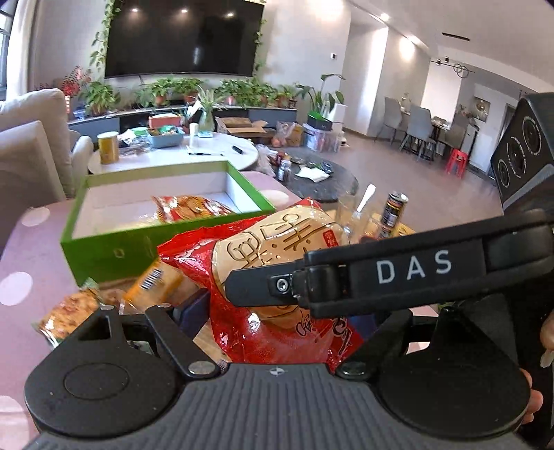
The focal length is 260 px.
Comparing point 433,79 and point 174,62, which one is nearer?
point 174,62

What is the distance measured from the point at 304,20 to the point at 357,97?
1.694 m

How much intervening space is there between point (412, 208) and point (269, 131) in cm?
158.4

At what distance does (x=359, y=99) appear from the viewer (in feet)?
12.157

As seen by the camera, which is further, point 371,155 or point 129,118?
point 371,155

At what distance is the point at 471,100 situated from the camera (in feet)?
12.399

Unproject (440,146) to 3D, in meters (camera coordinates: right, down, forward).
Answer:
(3.213, -1.655, 4.135)

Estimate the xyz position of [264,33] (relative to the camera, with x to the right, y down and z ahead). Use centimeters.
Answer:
(-12.3, -215.1, 221.1)

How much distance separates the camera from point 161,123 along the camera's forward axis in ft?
3.673

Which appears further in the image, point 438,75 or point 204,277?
point 438,75

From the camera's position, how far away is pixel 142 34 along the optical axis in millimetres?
1569

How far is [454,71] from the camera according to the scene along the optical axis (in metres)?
3.364

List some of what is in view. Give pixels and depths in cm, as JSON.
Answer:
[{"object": "orange packet", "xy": [155, 280], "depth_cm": 22.7}, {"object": "large red snack bag", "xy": [277, 329], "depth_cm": 12.6}, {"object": "can", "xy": [392, 211], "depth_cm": 55.6}, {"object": "open green box", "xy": [113, 253], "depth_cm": 24.5}, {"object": "red cracker packet", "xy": [190, 208], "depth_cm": 33.6}, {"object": "spoon", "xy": [357, 211], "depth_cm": 56.1}]

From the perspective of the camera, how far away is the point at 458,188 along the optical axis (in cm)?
296.8

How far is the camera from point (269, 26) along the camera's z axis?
2.180 m

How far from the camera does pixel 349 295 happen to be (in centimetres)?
6.8

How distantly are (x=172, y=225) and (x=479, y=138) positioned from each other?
5964mm

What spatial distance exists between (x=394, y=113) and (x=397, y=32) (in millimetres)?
1502
